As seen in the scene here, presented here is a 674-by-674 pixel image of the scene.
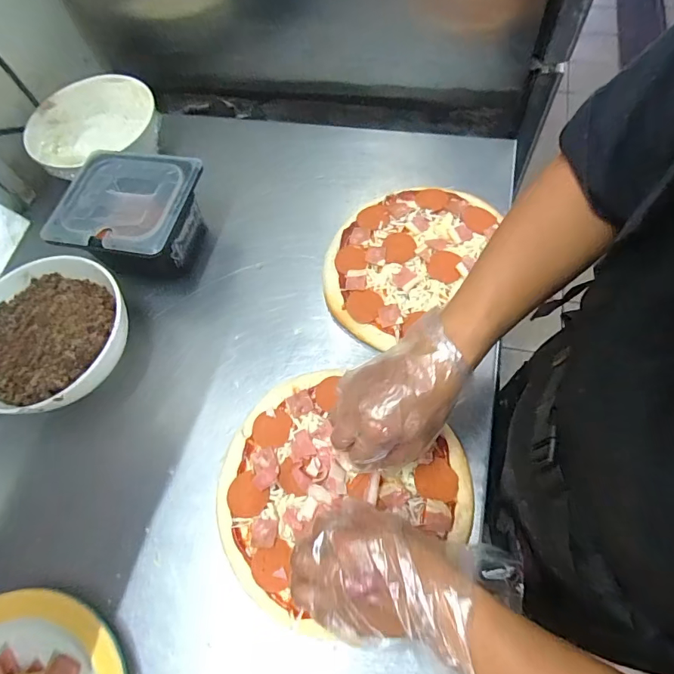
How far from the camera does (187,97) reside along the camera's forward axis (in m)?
0.815

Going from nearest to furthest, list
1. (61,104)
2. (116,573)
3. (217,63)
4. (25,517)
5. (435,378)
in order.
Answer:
1. (435,378)
2. (116,573)
3. (25,517)
4. (61,104)
5. (217,63)

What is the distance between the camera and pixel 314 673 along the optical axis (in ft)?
1.329

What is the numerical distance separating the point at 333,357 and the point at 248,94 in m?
0.545

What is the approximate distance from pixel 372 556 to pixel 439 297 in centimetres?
31.5

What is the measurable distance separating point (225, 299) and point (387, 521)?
1.218 feet

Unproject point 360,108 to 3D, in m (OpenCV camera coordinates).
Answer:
(0.040, -0.392, 0.744)

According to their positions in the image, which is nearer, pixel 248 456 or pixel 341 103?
pixel 248 456

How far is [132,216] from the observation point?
1.844ft

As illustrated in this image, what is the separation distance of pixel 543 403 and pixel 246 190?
53.7 centimetres

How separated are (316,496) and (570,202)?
0.357m

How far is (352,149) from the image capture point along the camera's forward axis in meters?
0.704

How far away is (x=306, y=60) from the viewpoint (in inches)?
30.29

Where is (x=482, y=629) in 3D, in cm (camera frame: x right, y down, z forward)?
(10.0, 20.2, 29.8)

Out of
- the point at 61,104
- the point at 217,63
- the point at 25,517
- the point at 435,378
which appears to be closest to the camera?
the point at 435,378

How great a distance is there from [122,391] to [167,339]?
0.089 metres

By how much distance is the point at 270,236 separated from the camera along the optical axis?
635 mm

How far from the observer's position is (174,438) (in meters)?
0.526

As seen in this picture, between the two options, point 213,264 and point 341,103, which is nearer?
point 213,264

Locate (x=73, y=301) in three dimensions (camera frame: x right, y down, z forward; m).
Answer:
(-0.330, -0.045, 0.542)

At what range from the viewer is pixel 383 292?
55.0 centimetres

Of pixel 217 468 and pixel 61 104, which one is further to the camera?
pixel 61 104

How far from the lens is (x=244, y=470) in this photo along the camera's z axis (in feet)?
1.574
